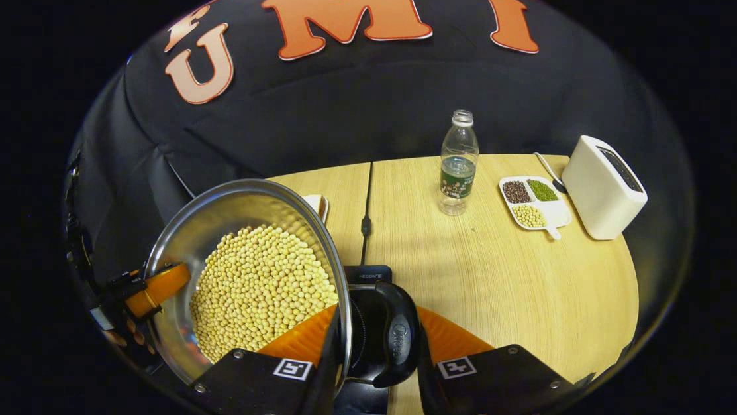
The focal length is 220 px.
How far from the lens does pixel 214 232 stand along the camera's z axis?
210mm

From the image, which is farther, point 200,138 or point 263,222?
point 200,138

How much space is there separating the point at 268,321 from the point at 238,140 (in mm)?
586

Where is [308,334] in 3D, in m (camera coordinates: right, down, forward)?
(-0.030, 0.070, 0.087)

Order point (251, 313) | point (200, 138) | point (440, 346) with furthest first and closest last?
point (200, 138)
point (251, 313)
point (440, 346)

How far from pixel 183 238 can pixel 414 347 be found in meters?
0.269

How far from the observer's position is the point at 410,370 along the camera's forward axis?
0.079 metres

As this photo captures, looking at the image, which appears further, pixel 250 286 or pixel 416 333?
pixel 250 286

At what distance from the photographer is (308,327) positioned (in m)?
0.094

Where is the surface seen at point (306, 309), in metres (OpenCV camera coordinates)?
(-0.051, 0.092, 0.153)

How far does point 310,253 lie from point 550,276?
14.03 inches

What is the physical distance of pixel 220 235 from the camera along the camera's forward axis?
0.705ft

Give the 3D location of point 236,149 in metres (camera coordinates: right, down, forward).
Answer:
(-0.388, -0.209, 0.548)

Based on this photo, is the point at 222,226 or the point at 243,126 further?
the point at 243,126

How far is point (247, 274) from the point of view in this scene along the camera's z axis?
18.7 centimetres

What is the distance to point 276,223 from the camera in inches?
8.08

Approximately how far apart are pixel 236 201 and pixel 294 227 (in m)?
0.070

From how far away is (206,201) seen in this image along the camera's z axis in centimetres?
18.6

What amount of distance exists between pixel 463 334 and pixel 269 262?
0.182 metres

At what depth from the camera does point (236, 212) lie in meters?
0.202

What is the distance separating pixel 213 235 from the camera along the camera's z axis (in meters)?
0.210

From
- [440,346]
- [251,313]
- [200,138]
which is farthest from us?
[200,138]

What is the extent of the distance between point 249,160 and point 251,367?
660 mm
